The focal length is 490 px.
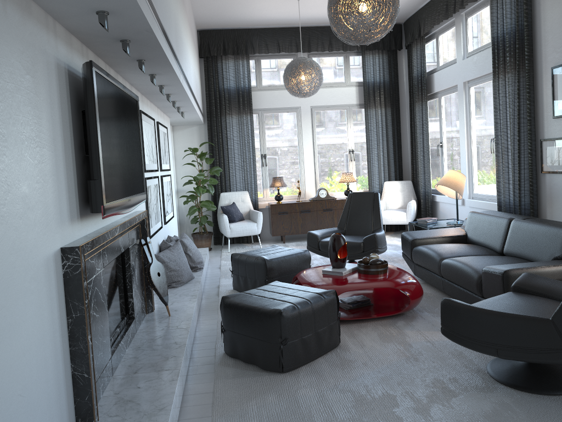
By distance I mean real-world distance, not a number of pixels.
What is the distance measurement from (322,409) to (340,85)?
240 inches

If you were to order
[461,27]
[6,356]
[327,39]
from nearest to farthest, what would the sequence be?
[6,356] → [461,27] → [327,39]

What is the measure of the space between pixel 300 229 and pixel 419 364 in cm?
457

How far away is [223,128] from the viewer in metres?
7.51

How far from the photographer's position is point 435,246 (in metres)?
4.40

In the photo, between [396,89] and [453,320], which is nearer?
[453,320]

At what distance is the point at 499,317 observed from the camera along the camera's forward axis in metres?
2.32

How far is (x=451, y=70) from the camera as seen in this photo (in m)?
6.40

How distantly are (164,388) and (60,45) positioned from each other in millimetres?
1667

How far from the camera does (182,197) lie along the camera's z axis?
7.58 m

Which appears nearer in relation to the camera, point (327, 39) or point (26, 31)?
point (26, 31)

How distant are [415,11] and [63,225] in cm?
648

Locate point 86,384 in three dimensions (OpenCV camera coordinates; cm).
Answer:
(-81, 81, 203)

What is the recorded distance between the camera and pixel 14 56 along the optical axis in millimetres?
1671

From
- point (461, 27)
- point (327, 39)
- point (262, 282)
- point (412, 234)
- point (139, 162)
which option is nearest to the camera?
point (139, 162)

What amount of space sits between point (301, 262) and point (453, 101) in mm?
3464

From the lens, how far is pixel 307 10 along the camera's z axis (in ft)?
22.2

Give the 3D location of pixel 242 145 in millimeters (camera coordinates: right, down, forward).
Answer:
(-587, -700, 7479)

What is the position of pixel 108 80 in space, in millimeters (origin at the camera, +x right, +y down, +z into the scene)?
(-895, -575, 2521)

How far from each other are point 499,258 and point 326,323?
1.65 m

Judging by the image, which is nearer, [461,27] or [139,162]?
[139,162]

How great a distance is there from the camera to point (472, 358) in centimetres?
282

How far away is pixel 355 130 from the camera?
7856mm
